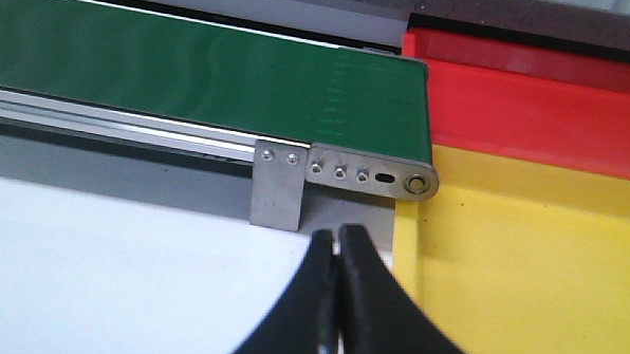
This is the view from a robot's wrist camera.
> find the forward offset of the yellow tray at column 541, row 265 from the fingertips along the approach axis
20.0 centimeters
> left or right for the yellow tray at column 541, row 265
Right
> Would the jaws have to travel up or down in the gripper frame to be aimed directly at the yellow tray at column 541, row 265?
Down
